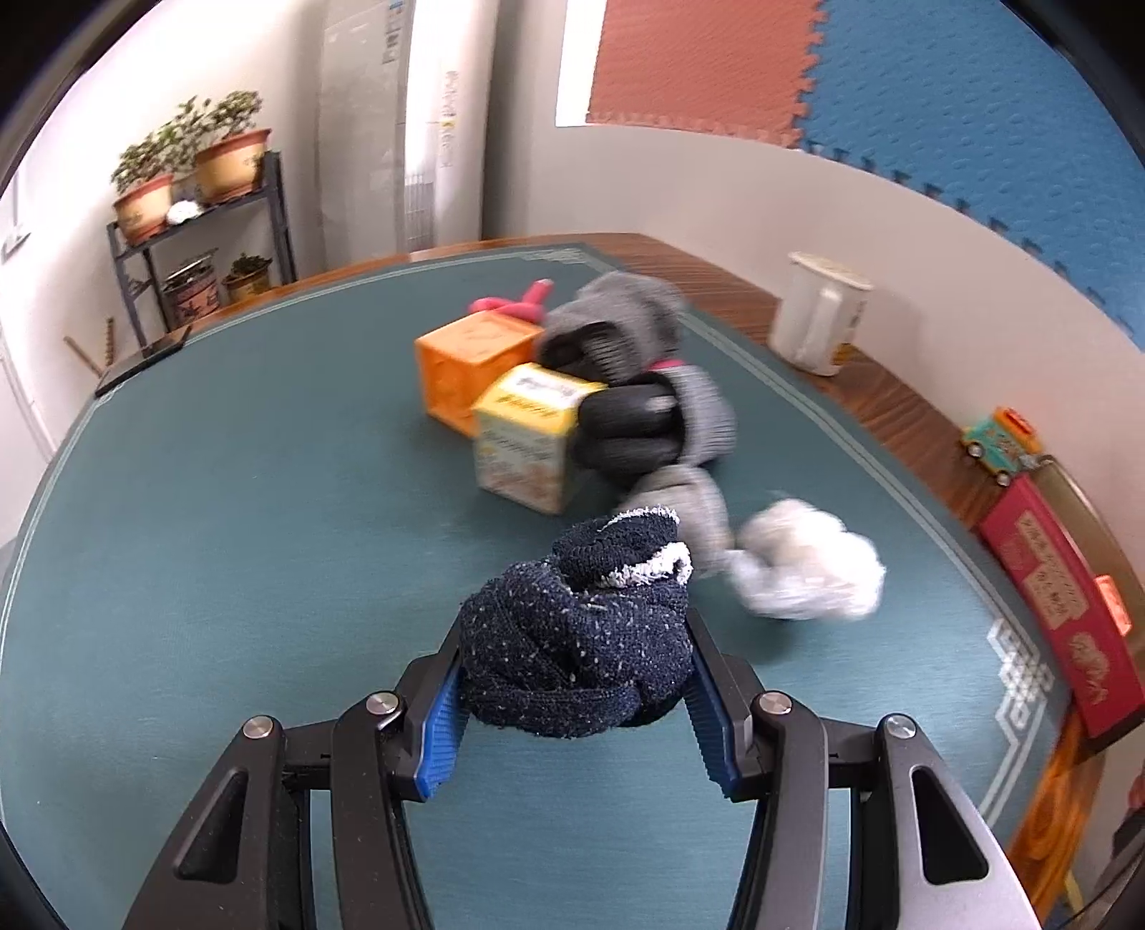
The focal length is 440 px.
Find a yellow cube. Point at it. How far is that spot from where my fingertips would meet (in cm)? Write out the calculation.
Where the fingertips would meet: at (577, 617), depth ≈ 13.1 cm
Yellow cube: at (529, 436), depth ≈ 18.9 cm
Forward = object depth − fingertip depth = 18.9 − 13.1 = 5.8 cm
Right of the fingertips ≈ -2.1 cm
Down from the fingertips ≈ -6.3 cm
Distance = √(forward² + right² + down²) = √(5.8² + (-2.1)² + (-6.3)²) = 8.8 cm
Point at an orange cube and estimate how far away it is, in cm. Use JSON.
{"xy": [464, 358], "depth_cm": 22.1}
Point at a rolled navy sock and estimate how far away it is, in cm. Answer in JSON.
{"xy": [580, 643], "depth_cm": 7.9}
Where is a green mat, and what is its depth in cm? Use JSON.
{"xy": [215, 537], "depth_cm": 18.9}
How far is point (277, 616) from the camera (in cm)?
16.4
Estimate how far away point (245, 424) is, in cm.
25.9
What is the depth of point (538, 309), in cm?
34.6
